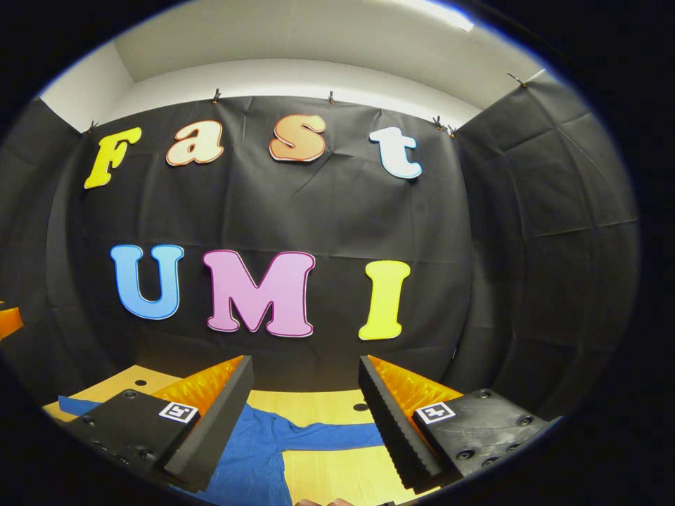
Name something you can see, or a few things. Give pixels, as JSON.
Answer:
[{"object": "pale wooden desk", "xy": [338, 485]}, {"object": "black cloth wall", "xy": [521, 232]}]

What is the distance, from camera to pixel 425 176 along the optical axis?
0.809 metres

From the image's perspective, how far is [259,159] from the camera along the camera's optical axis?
0.646 m

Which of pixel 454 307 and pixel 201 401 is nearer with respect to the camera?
pixel 201 401

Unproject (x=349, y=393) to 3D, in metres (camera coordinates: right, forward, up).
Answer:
(0.069, 0.719, -0.622)

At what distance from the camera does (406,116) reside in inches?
32.27

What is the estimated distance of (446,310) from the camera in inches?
31.52

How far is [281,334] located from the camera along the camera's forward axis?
66.1cm

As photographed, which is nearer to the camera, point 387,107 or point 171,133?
point 171,133

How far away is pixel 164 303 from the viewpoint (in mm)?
588

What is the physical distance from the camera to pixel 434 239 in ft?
2.612

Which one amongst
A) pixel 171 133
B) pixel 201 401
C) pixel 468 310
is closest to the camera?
pixel 201 401

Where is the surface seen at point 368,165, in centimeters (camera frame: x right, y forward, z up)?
(12.1, 74.5, 35.3)

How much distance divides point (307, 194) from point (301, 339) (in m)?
0.535

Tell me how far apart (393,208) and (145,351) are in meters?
1.167

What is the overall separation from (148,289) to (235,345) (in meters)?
0.388

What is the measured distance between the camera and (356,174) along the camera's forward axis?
73.0 cm

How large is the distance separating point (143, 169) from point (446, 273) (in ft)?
4.082
